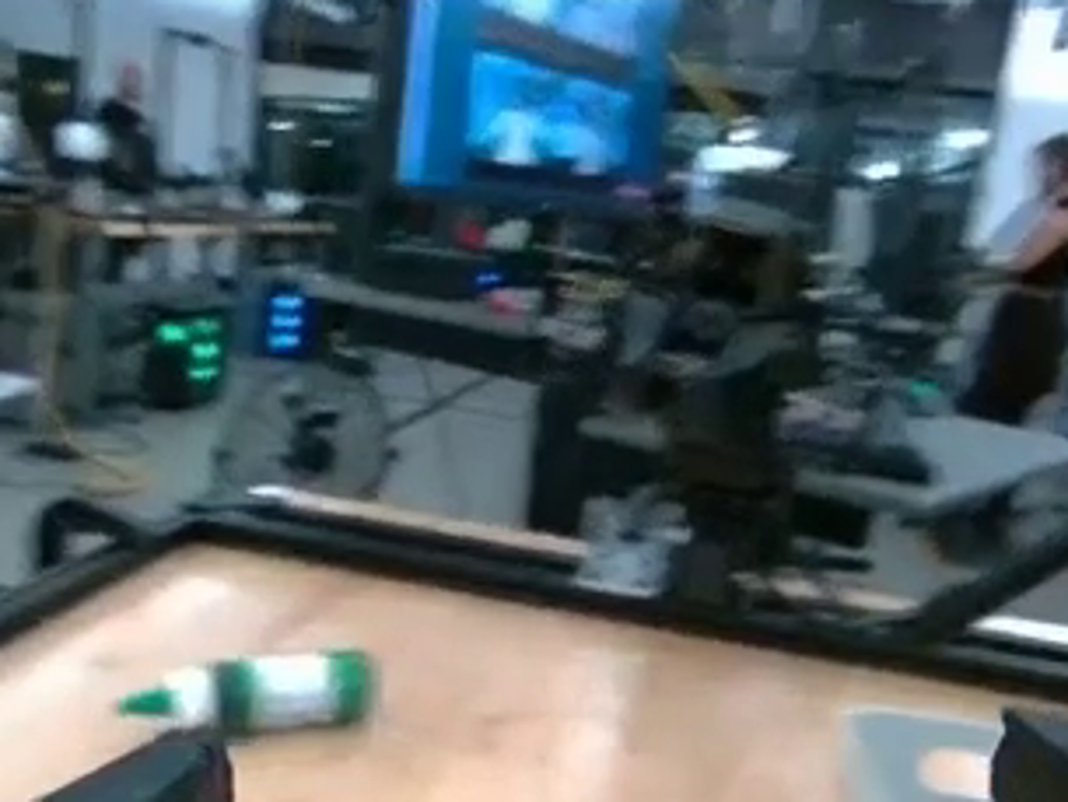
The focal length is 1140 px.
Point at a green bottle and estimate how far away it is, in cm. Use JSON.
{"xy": [292, 691], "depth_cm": 54.5}
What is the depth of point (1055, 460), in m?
1.25
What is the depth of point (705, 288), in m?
0.58
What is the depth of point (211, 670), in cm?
53.7
